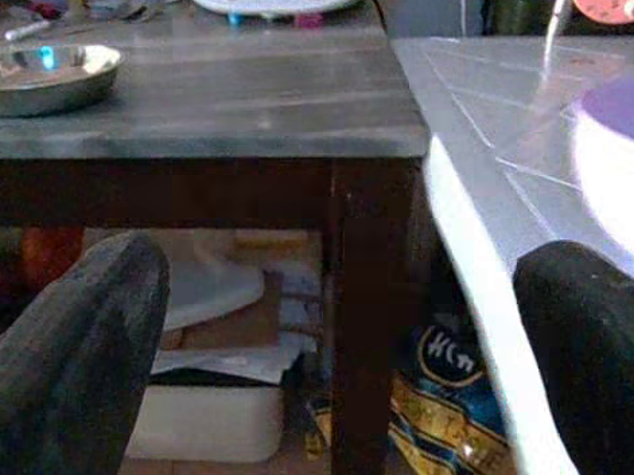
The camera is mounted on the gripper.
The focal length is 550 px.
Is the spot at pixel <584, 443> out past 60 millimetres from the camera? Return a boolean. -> True
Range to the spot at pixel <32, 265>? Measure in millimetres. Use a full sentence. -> From where the picture was taken, the spot at pixel <32, 265> is about 993 millimetres away.
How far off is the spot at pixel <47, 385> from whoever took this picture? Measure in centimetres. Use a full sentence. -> The spot at pixel <47, 385> is at a depth of 6.0 centimetres.
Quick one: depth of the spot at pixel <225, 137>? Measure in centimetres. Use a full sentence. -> The camera is separated from the spot at pixel <225, 137> by 36.6 centimetres.
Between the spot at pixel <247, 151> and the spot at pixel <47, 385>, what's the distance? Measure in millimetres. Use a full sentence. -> The actual distance between the spot at pixel <247, 151> and the spot at pixel <47, 385> is close to 323 millimetres.
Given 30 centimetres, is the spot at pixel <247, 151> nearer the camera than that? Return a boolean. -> False
